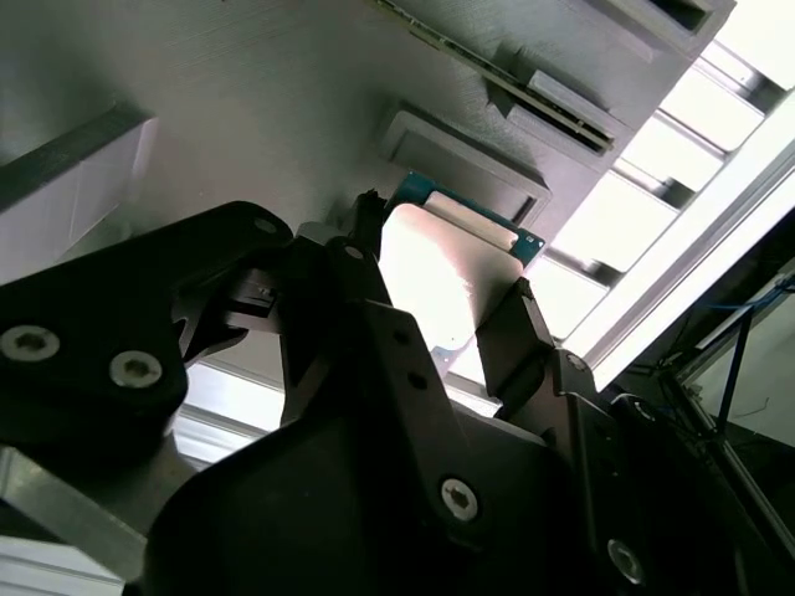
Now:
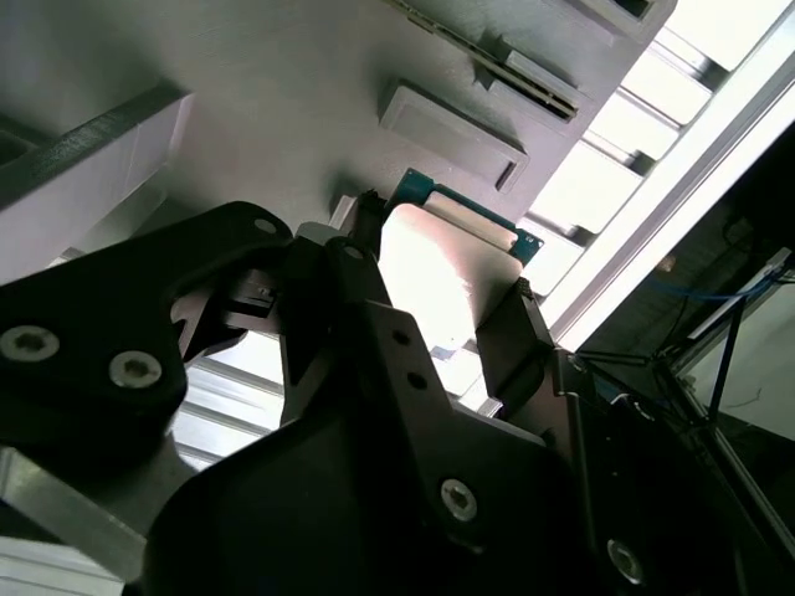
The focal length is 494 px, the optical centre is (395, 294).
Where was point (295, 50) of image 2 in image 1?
[275, 67]
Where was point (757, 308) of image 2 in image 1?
[765, 316]
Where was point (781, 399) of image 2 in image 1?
[789, 408]
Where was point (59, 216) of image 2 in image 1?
out of view
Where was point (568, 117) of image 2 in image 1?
[601, 149]
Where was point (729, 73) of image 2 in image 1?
[786, 93]
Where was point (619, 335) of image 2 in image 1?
hidden
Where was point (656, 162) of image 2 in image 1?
[695, 193]
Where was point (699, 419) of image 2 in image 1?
[707, 431]
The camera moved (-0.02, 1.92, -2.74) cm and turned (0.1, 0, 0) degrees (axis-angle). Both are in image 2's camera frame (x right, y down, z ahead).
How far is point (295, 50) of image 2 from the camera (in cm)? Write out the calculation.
Same point in image 1: (275, 67)
Lens distortion: small
With the camera's turn undone = (275, 67) rotated by (-0.1, 0, 0) degrees = (275, 68)
Disparity in x = 275 - 295 = -20 px
Pixels from centre = 275 - 395 = -120 px
Depth = (focal length · move right - pixels from centre · move ahead) / disparity = (494 · (-0.02) - (-120) · (-2.74)) / (-20) = (-9.88 - 328.8) / (-20) = -338.68 / (-20) = 16.9 cm
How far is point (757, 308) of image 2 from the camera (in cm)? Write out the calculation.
Same point in image 1: (765, 316)
Lens distortion: small
With the camera's turn undone = (765, 316) rotated by (-0.1, 0, 0) degrees = (765, 317)
Disparity in y = 317 - 308 = 9 px, too small to triangulate
Estimated depth ≈ 109.6 cm
